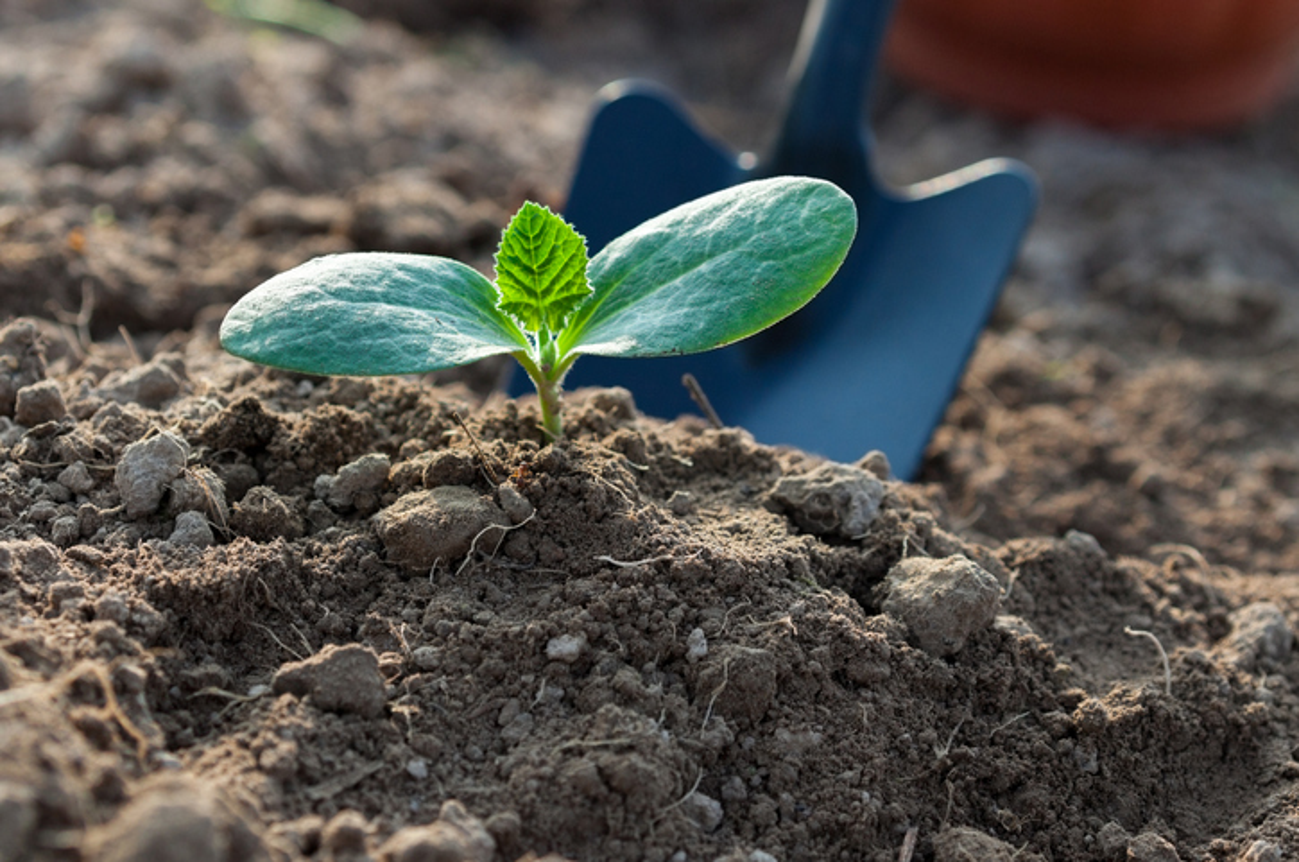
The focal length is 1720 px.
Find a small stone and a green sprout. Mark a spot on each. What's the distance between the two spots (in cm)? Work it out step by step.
Small stone: at (436, 525), depth ≈ 25.6 cm
Green sprout: at (559, 291), depth ≈ 26.3 cm
Difference across the image ≈ 4.0 cm
Depth difference = 26.3 − 25.6 = 0.7 cm
Distance = √(difference across the image² + depth difference²) = √(4.0² + 0.7²) = 4.1 cm
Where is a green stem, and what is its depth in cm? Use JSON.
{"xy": [545, 393], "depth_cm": 27.1}
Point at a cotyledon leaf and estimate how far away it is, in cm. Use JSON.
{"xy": [371, 318], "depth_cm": 25.0}
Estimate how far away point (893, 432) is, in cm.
34.6
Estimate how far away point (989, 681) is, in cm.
26.2
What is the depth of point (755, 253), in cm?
25.9
